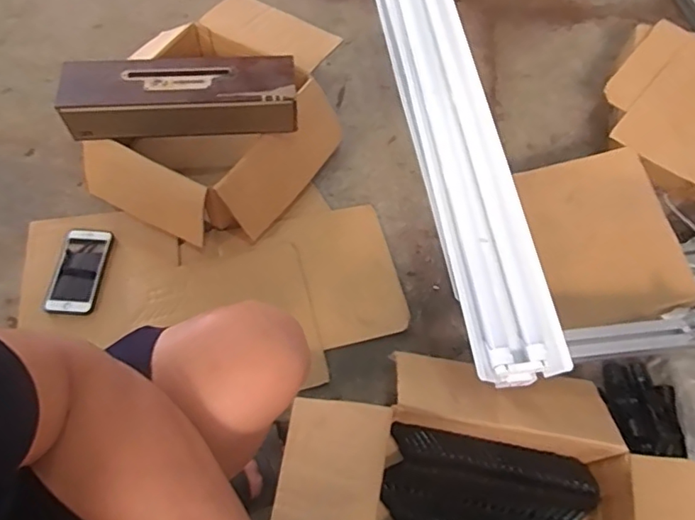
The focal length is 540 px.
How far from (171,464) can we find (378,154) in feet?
2.676

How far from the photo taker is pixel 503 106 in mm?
1149

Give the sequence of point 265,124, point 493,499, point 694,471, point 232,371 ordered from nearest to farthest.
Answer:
point 232,371, point 694,471, point 493,499, point 265,124

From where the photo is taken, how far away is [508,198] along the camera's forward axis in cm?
83.8

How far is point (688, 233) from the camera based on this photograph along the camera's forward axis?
1033mm

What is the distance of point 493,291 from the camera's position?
29.84 inches

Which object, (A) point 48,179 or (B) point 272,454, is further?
(A) point 48,179

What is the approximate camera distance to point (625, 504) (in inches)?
28.25

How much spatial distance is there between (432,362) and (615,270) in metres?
0.360

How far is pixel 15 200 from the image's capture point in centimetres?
101.2

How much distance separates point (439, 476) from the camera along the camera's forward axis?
788mm

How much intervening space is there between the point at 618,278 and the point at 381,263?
0.390m

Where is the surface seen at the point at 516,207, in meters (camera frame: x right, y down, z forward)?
(0.260, -0.082, 0.830)

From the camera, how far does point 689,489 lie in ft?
2.209

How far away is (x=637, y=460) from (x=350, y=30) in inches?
40.37

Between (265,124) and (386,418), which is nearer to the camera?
(386,418)

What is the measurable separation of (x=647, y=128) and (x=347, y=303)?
63.4 cm

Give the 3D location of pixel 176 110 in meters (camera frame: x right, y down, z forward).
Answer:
(-0.276, -0.242, 0.852)

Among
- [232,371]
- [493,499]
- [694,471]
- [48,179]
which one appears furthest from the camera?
[48,179]

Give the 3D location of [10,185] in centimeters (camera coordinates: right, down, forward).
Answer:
(-65.8, -14.5, 103.3)

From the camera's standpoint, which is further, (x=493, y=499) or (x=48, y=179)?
(x=48, y=179)

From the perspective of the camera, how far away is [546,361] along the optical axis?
695mm

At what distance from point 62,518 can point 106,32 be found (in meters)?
1.063
